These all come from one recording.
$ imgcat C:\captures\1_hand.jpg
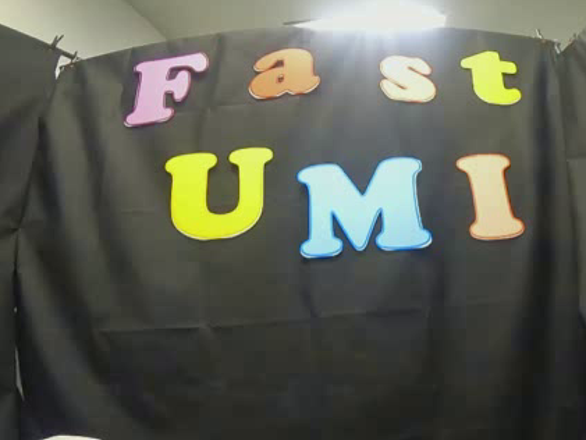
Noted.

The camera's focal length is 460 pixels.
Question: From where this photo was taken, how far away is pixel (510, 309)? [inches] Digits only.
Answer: 42.3

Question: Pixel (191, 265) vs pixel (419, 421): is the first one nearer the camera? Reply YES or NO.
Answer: NO

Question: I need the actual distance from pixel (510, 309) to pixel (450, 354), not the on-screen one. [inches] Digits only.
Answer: 8.4

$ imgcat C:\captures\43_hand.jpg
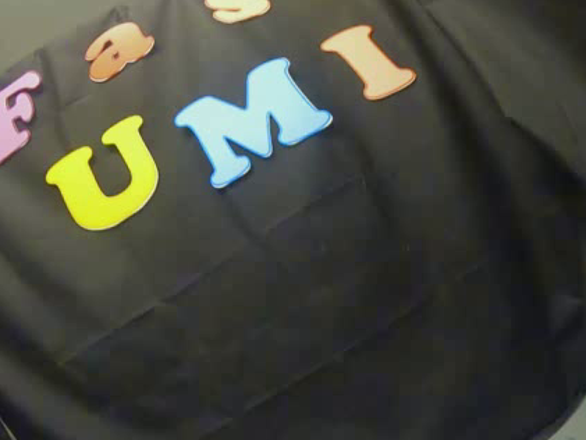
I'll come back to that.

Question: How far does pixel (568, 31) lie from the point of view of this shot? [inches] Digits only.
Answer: 31.2

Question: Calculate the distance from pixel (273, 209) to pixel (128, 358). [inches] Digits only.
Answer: 22.2

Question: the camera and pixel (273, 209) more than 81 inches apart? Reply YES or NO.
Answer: NO

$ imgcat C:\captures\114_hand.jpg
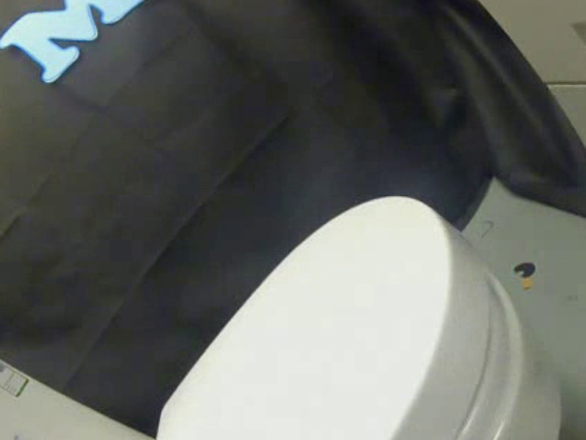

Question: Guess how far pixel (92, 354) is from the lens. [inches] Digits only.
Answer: 39.4

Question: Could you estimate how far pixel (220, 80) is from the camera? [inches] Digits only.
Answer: 40.2

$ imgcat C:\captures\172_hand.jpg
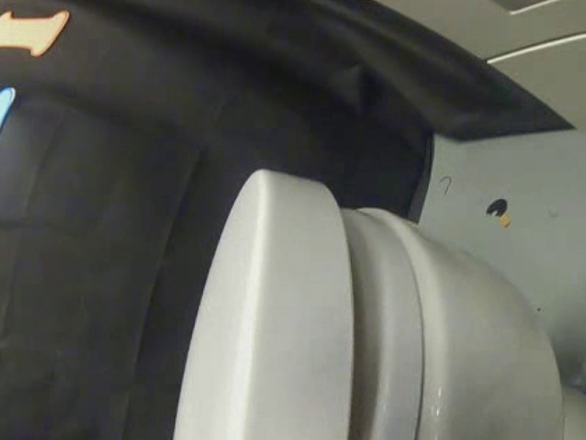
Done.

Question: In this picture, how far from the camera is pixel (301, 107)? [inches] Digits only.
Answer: 41.9

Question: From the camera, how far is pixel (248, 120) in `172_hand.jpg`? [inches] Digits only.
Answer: 40.7

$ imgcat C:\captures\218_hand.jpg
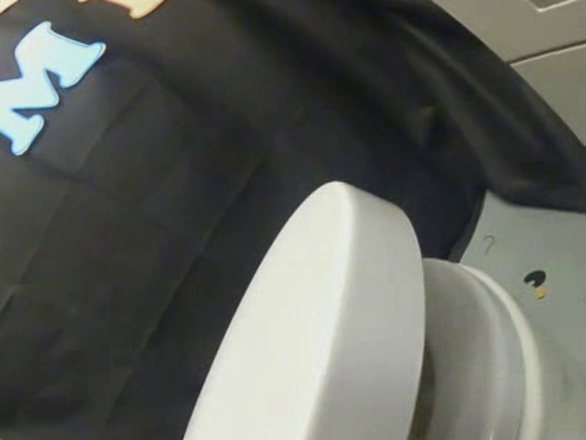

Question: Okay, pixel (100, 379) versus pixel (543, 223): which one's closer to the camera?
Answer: pixel (543, 223)

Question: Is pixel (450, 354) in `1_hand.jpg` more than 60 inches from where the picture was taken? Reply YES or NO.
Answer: NO

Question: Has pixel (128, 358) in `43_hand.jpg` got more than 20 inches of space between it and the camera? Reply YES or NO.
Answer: YES

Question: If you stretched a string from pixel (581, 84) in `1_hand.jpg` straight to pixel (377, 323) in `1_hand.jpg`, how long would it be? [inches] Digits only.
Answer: 41.7

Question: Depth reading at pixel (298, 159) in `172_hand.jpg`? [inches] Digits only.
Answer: 41.1

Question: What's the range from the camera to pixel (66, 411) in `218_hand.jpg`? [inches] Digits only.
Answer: 34.9

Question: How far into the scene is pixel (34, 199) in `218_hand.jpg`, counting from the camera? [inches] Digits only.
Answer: 37.8

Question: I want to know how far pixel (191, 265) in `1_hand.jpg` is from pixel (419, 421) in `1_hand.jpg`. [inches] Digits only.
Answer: 31.1

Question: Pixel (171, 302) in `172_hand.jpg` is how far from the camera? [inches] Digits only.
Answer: 37.9

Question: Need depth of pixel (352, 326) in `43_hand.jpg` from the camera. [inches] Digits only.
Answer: 41.1

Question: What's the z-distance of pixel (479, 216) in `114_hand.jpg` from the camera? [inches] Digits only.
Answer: 39.9

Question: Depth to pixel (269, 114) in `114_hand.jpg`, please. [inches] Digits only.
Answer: 40.9

